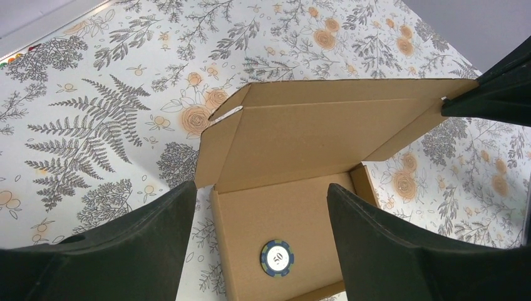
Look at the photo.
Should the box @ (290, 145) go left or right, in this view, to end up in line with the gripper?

left

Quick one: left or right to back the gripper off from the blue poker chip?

left

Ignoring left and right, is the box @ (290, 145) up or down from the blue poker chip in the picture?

up

